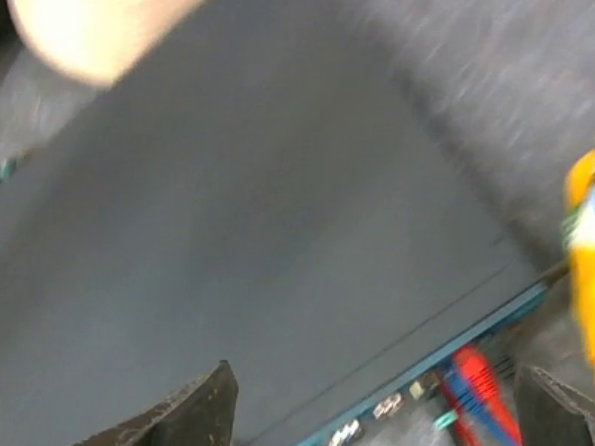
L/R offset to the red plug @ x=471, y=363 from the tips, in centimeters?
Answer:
Just about 5.1 cm to the right.
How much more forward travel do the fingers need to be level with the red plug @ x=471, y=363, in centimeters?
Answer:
That'd be 9.8 cm.
